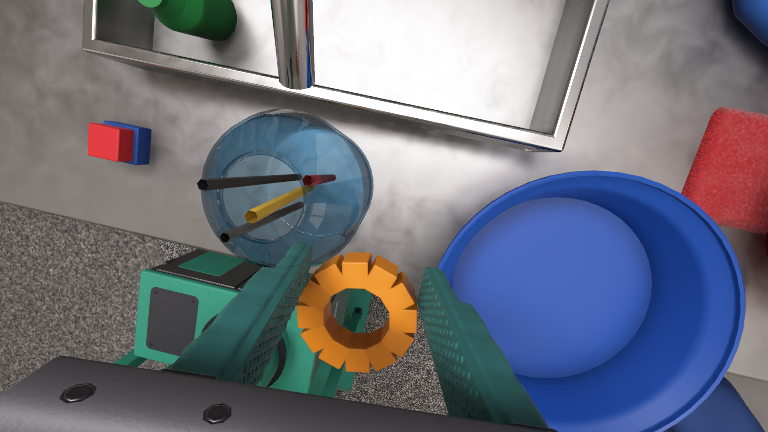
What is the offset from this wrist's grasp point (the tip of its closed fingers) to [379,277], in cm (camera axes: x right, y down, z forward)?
(0.8, 0.0, -1.4)

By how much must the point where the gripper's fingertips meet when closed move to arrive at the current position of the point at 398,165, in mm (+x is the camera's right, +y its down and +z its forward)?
(33, -114, 339)

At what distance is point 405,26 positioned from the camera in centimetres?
50.6

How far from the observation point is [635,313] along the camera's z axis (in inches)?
21.58

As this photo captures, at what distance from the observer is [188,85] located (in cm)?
54.9

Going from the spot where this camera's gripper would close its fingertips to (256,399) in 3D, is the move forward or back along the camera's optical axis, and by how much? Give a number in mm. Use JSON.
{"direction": "back", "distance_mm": 138}

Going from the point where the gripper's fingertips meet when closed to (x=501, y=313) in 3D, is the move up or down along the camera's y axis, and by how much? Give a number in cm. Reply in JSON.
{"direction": "down", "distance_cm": 12.6}

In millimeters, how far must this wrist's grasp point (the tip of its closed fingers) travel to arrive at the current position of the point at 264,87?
341

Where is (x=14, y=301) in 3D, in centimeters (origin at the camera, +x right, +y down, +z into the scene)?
(-181.4, 42.0, 168.7)

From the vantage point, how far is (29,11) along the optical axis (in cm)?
55.0

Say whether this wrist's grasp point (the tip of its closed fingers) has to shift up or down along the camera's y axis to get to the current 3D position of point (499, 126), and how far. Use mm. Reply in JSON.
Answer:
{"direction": "up", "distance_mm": 145}

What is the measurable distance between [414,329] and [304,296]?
6.6 cm

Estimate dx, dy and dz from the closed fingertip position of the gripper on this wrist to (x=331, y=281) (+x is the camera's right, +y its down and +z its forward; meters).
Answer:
(-0.019, 0.002, -0.011)

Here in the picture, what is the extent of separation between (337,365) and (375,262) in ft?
0.225

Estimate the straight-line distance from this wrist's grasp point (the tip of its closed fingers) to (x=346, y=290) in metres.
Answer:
0.889

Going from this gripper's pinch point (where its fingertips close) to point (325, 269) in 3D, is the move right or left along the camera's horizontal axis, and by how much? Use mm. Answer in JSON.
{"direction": "left", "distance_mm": 22}

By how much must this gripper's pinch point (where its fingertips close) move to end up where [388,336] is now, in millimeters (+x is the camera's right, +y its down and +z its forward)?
(13, 35, -6)

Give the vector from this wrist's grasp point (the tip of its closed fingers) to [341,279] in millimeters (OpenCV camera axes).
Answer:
(-13, 1, -12)

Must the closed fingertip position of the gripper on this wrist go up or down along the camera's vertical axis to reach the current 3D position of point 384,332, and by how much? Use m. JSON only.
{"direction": "down", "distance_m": 0.034}

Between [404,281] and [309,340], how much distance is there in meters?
0.067
